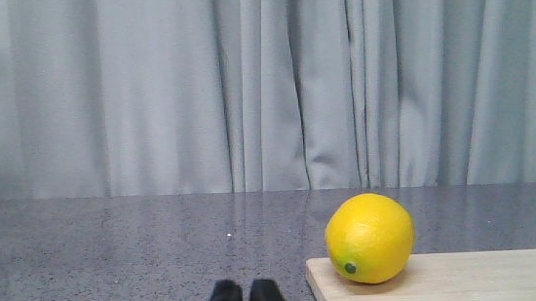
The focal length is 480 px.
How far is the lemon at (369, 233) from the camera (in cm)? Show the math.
Real span ≈ 7.4 cm
Edges: (369, 193), (369, 283)
Span in pixels = 283 - 193 = 90 px
Depth = focal length · real span / span in pixels = 480 · 7.4 / 90 = 39.5 cm
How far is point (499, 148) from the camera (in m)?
0.787
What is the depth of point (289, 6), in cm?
73.0
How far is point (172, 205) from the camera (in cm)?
69.9
